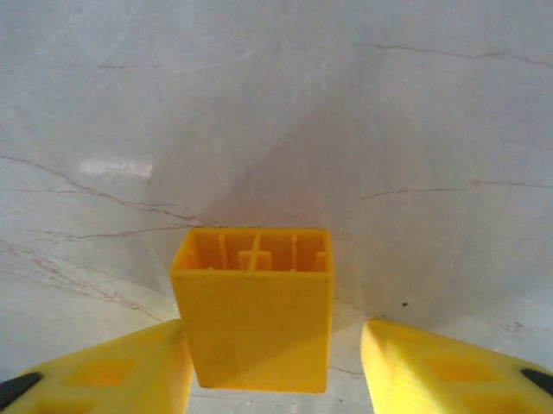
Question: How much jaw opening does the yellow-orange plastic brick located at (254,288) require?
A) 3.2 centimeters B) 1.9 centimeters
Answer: A)

